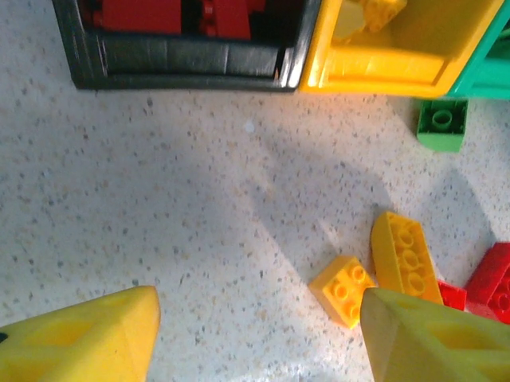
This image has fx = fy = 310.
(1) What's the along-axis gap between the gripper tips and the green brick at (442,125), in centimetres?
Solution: Roughly 17 cm.
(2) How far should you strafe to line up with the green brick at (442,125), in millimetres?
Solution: About 138 mm to the right.
